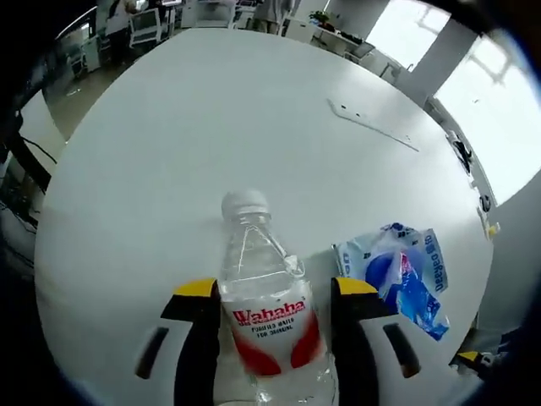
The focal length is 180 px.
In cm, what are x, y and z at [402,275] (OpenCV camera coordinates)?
(12.9, 7.5, 13.6)

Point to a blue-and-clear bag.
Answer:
(401, 275)

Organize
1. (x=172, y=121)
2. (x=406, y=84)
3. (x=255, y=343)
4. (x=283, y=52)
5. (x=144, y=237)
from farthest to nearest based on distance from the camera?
(x=406, y=84), (x=283, y=52), (x=172, y=121), (x=144, y=237), (x=255, y=343)

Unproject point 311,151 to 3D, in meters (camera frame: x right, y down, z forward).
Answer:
(0.044, -0.061, 0.210)

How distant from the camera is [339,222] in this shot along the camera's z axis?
0.581 ft

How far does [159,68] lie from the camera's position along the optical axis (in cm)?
22.4

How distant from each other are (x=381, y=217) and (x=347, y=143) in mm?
120

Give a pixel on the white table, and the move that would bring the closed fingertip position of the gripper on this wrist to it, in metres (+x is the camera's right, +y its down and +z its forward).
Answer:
[169, 152], offset (-0.109, -0.101, 0.034)

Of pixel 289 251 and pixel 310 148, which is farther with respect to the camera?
pixel 310 148

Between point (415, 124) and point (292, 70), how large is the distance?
0.51 metres

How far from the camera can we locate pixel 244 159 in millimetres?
178

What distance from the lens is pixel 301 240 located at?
0.516ft

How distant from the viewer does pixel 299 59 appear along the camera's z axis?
0.38 meters

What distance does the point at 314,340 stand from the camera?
78mm

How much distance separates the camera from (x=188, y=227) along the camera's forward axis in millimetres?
134

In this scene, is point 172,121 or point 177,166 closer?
point 177,166

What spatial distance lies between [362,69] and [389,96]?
0.23 meters

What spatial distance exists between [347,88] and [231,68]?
0.941 feet

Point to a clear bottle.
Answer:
(264, 300)

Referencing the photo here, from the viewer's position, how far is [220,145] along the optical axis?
178mm

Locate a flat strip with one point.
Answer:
(372, 127)
